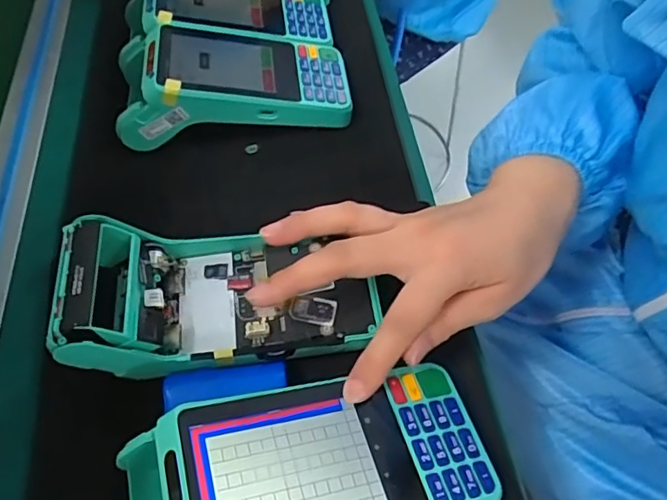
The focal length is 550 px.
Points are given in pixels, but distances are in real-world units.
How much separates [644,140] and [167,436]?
0.286 meters

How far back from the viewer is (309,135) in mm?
409

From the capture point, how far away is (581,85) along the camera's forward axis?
332 mm

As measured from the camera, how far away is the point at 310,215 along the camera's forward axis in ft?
0.911

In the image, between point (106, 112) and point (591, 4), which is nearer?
point (591, 4)

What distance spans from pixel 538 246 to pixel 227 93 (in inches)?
8.82

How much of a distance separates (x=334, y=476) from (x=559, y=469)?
250mm

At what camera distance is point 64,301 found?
0.840 ft

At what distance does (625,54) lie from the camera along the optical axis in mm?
321

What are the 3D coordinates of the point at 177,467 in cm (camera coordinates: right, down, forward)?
(-6.6, 9.2, 22.7)

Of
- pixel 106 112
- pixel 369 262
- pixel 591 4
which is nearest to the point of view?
pixel 369 262

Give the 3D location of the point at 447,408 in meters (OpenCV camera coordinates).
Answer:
(0.055, 0.078, 0.275)

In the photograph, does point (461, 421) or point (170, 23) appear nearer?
point (461, 421)

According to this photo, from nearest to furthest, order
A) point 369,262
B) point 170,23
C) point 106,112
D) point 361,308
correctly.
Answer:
1. point 369,262
2. point 361,308
3. point 170,23
4. point 106,112

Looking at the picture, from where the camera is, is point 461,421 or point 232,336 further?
point 232,336

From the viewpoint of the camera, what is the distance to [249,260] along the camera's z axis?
330 mm

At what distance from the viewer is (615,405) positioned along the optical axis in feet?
1.242

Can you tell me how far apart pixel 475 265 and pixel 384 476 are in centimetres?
10.5

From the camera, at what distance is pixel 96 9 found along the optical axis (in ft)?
1.782

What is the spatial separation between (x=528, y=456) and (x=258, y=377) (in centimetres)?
25.6

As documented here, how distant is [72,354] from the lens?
0.849ft

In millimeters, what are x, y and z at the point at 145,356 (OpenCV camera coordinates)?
(-97, 55, 275)

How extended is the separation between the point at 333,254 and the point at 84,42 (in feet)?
1.333
